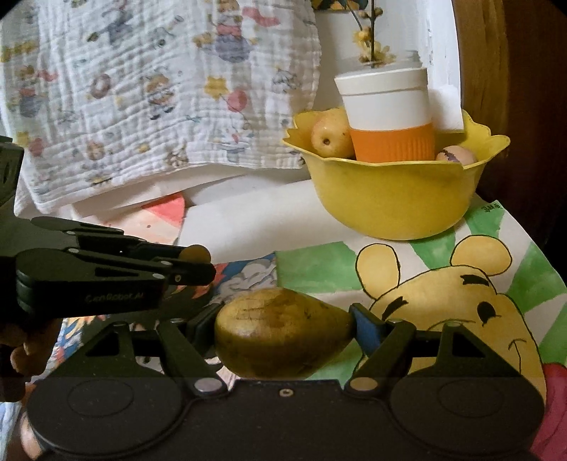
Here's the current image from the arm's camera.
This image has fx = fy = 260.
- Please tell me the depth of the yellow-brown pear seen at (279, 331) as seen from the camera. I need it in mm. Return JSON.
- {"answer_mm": 102}
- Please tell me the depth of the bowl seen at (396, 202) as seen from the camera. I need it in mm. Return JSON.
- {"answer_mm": 188}
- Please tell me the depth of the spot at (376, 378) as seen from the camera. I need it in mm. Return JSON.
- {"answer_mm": 56}
